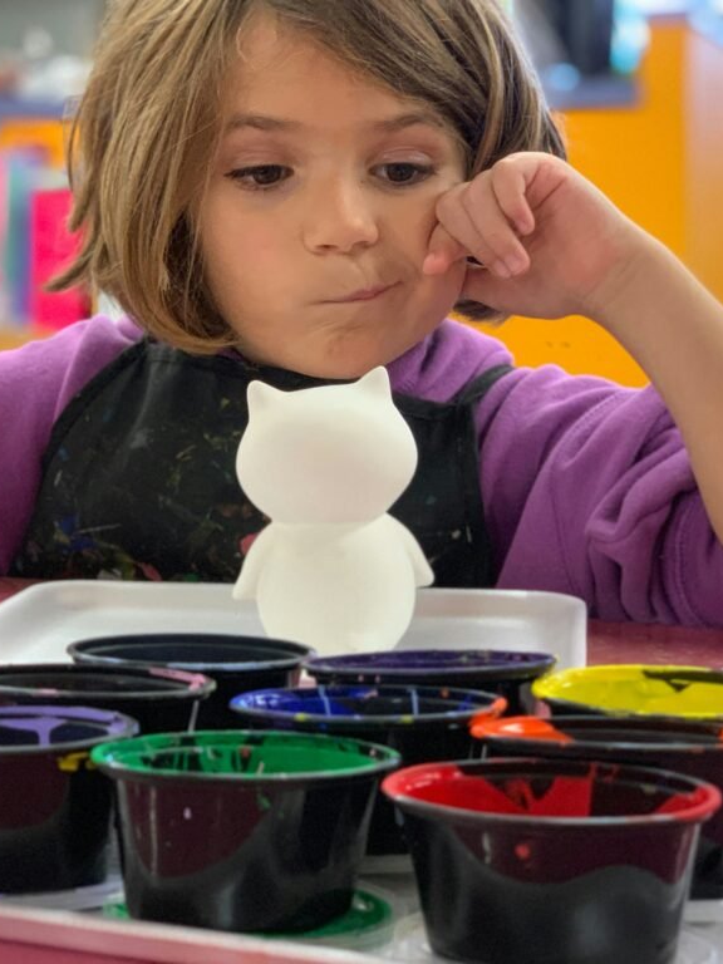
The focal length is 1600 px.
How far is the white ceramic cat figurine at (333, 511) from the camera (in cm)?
83.5
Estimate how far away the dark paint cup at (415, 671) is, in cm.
57.9
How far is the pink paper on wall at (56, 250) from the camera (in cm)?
318.0
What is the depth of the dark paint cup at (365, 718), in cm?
49.2
